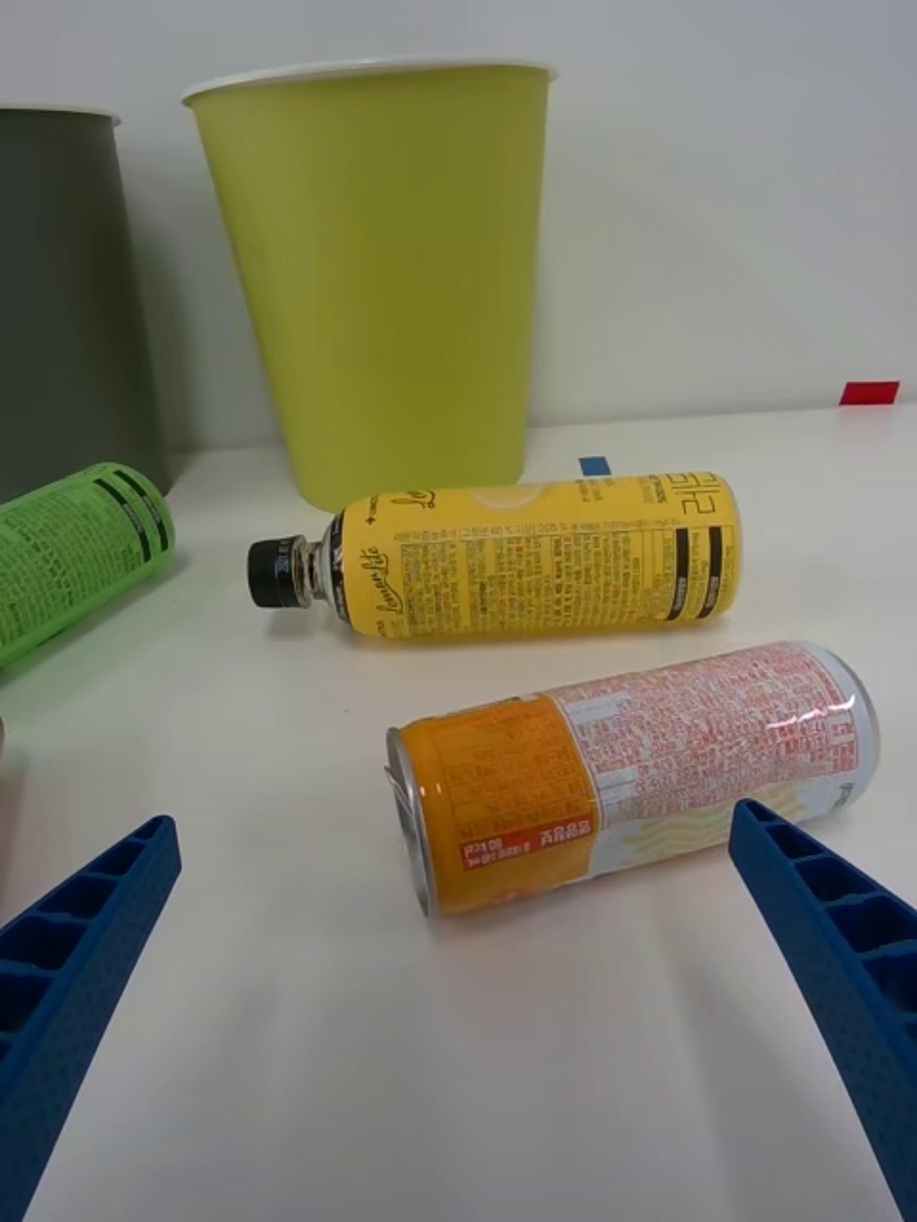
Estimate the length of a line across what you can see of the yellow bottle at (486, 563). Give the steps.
Actual span ≈ 20.5 cm
Edges: (248, 583), (740, 543)
Span in pixels = √((740 − 248)² + (583 − 543)²) = 494 px
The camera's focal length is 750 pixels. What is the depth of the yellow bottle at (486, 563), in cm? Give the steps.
Distance = focal length × actual span ÷ span in pixels = 750 × 20.5 ÷ 494 = 31.1 cm
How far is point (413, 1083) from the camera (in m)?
0.17
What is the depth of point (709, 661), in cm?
22.1
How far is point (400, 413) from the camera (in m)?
0.43
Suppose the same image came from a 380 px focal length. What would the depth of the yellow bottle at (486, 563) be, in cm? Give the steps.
Distance = focal length × actual span ÷ span in pixels = 380 × 20.5 ÷ 494 = 15.8 cm
